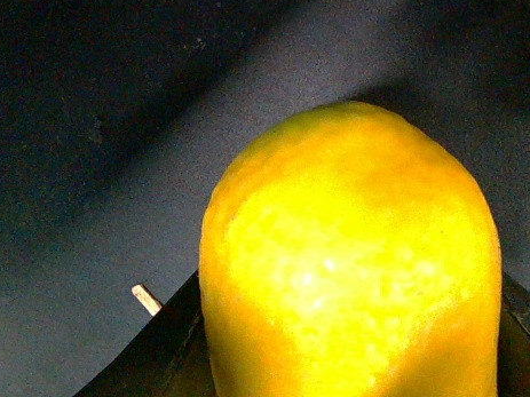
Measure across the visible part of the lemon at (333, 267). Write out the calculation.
Real span: about 4.7 cm
Edge pixels: (199, 267), (500, 267)
Apparent span = 500 - 199 = 301 px
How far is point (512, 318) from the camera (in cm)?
7.8
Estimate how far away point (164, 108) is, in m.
0.115
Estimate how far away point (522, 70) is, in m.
0.101
